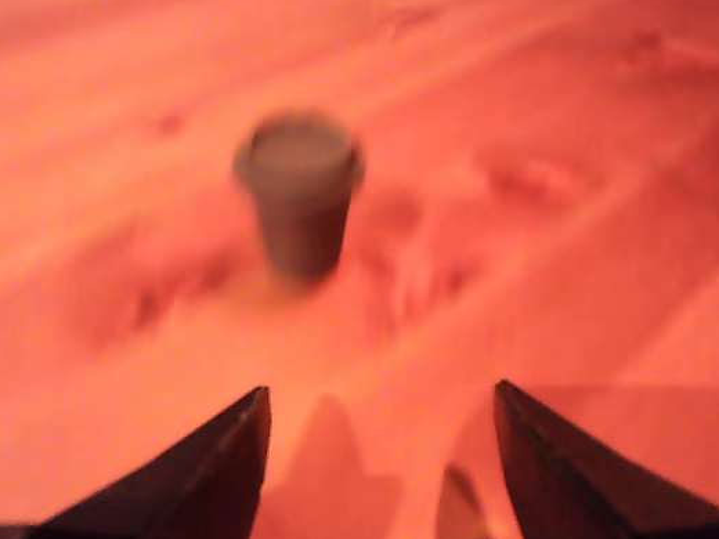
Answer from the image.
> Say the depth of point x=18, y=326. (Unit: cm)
about 17.2 centimetres
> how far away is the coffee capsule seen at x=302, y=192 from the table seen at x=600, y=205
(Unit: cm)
about 11.3 centimetres
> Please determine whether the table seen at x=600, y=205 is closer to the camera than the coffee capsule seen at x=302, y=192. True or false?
false
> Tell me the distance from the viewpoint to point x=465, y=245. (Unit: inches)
about 7.9 inches
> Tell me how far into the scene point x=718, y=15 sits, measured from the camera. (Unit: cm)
about 33.7 centimetres
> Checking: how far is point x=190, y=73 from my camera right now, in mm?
about 276 millimetres
